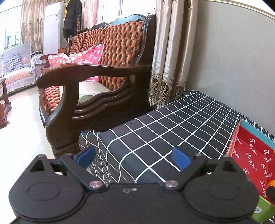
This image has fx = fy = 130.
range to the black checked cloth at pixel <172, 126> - 31.3 cm
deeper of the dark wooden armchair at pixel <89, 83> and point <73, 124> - the dark wooden armchair at pixel <89, 83>
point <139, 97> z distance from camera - 72.5 cm
